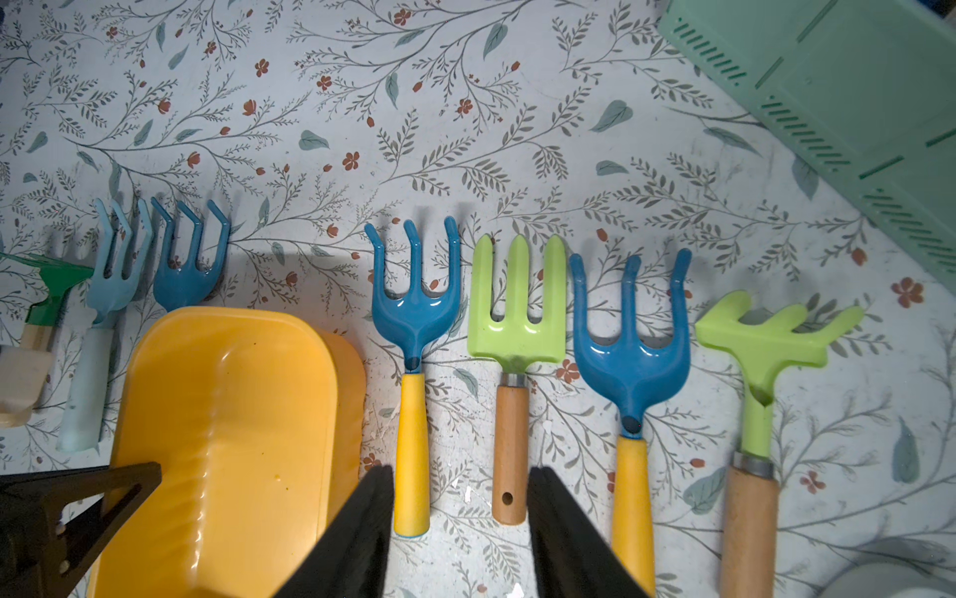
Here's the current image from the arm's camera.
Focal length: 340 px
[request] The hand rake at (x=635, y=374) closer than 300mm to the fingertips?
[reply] yes
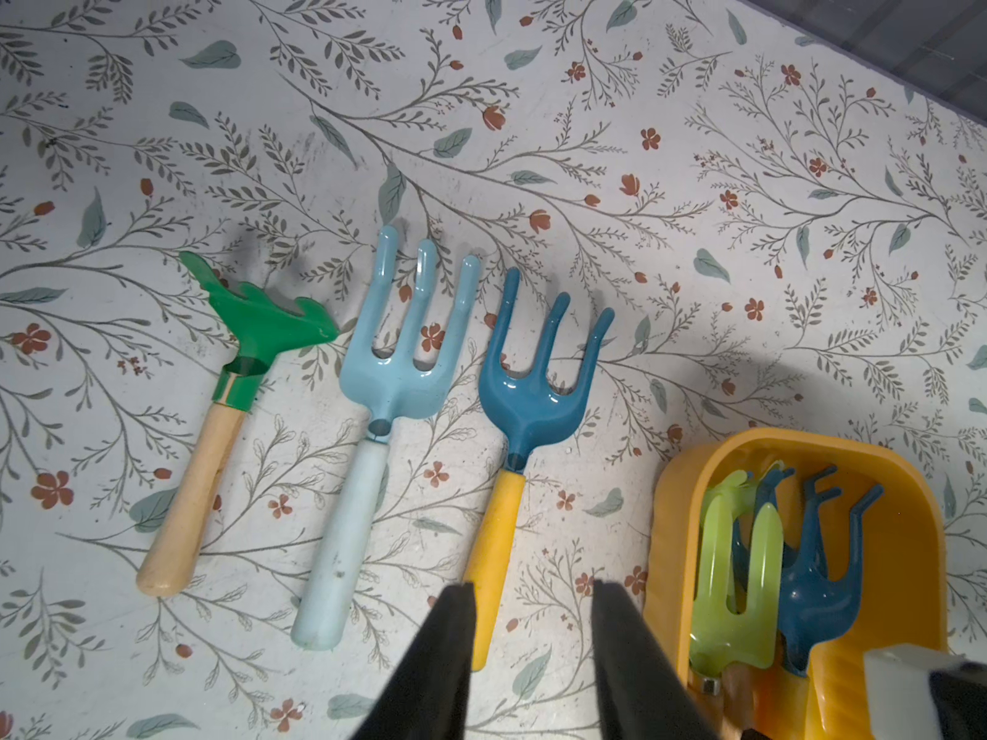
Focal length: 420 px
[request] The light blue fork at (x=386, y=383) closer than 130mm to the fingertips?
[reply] no
